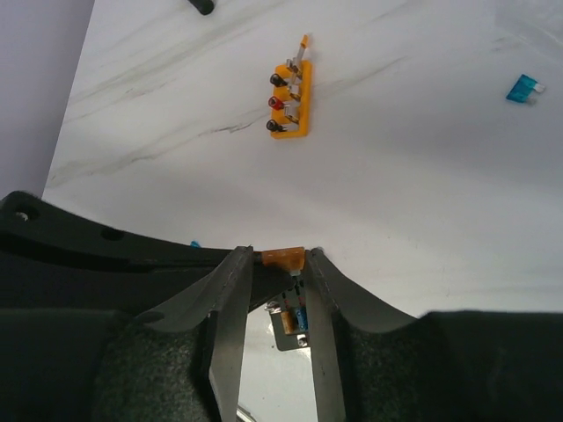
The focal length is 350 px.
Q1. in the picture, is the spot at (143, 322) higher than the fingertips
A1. no

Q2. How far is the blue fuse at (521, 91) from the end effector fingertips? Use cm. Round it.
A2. 24

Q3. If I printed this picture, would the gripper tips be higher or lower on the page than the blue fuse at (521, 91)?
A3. lower

